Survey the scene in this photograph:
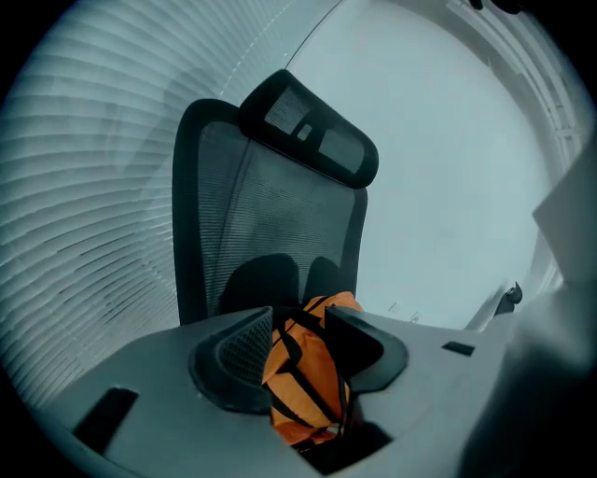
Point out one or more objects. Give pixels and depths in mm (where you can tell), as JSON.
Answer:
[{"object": "bag", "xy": [302, 378]}, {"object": "chair", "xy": [271, 215], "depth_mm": 258}]

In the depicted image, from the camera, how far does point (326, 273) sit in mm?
336

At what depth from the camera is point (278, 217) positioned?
266 mm

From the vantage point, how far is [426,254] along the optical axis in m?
0.64

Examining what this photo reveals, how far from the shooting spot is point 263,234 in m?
0.24

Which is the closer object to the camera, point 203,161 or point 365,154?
point 203,161

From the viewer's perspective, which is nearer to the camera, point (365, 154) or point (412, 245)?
point (365, 154)

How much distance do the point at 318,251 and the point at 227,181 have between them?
0.24m

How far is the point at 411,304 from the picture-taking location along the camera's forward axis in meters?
0.80

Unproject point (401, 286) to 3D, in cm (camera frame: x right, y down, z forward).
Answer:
(63.4, 30.0, 73.9)

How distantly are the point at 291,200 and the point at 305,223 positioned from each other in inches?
2.33

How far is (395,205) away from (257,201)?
0.67 metres

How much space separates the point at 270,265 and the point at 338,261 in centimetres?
19.6

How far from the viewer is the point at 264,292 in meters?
0.24

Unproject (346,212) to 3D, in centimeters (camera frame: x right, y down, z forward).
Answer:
(13.8, -7.5, 39.8)

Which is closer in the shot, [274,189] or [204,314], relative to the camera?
[204,314]

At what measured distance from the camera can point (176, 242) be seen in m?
0.15

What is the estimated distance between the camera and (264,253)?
0.799 ft
